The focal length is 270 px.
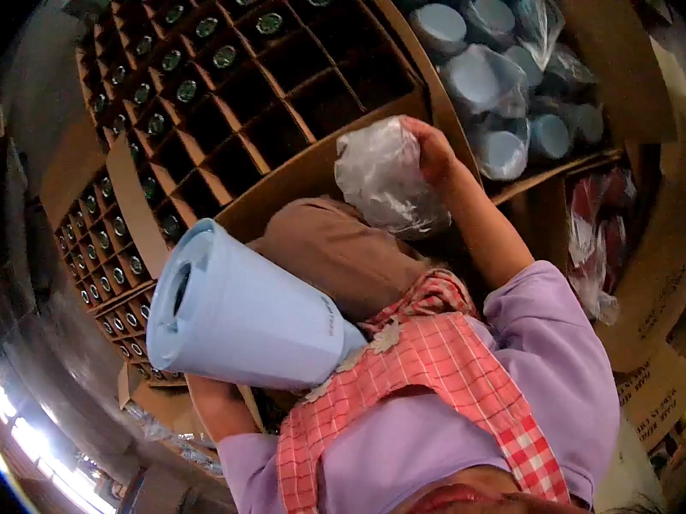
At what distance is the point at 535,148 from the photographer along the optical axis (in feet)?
1.29

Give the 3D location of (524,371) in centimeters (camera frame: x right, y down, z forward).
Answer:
(14.4, 9.2, 16.1)

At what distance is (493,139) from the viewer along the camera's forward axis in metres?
0.39

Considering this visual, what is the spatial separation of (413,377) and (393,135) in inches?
11.17

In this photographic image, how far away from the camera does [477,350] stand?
7.94 inches

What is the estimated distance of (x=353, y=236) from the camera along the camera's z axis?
1.027ft

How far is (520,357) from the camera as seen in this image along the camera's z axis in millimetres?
176

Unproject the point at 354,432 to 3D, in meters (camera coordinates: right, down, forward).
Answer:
(0.009, 0.153, 0.196)

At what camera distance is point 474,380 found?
179mm

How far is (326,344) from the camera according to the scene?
0.850ft

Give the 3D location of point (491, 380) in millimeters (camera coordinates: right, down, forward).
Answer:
(117, 98, 169)

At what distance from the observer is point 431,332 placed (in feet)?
0.82

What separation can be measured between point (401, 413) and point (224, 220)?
484 mm

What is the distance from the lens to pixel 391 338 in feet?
0.86

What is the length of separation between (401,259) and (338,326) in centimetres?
12.7
